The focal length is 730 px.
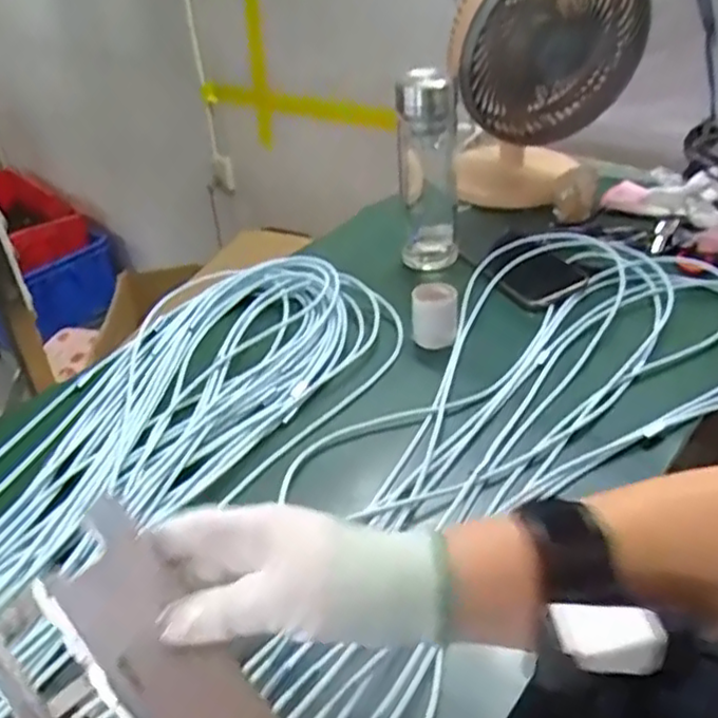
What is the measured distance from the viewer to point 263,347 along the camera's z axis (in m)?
0.721

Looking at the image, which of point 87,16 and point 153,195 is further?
point 153,195

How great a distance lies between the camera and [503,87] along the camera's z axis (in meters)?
0.948

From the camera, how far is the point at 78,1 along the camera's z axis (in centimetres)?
187.9

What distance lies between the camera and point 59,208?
242.9 centimetres

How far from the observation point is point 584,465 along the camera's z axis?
0.566 m

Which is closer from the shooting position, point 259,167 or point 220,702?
point 220,702

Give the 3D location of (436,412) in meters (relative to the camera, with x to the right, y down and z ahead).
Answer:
(0.066, 0.046, 0.626)

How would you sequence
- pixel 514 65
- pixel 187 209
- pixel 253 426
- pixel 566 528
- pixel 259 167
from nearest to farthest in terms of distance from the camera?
pixel 566 528 → pixel 253 426 → pixel 514 65 → pixel 259 167 → pixel 187 209

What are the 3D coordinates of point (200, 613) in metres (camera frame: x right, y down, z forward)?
(-0.070, 0.113, 0.324)

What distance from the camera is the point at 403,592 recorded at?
0.324m

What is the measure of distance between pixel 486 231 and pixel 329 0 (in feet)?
2.430

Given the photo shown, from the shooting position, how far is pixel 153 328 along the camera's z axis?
0.756m

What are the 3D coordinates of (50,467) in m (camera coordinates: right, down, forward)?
(-0.254, 0.089, 0.601)

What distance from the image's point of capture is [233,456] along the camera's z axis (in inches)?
23.76

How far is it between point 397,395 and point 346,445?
3.19 inches

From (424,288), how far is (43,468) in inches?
14.82

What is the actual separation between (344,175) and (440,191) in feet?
2.599

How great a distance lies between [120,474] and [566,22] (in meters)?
0.699

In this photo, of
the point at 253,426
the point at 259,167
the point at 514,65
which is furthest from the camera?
the point at 259,167

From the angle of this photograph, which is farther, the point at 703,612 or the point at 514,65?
the point at 514,65

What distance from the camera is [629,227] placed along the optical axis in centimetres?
89.7

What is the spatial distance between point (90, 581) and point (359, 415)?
0.343 meters
